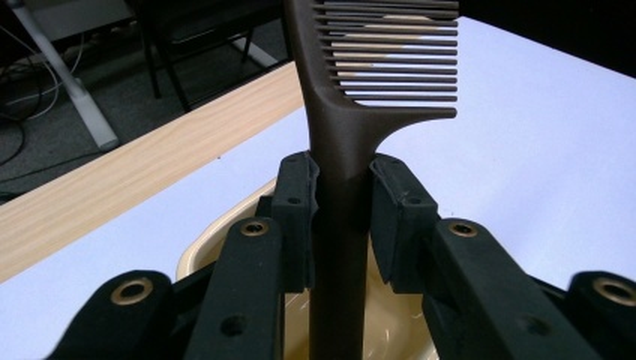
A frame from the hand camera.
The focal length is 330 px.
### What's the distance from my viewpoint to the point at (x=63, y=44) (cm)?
That's 137.2 cm.

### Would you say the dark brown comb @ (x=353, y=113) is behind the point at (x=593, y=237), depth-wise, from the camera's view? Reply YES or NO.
NO

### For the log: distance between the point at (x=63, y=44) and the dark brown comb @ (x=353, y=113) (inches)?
Just about 69.5 in.

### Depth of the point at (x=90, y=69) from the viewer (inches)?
Approximately 58.1 in.

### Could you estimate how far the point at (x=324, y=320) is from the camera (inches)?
Somewhere near 4.2 in.

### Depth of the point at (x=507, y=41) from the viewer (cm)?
Depth: 40.9 cm.

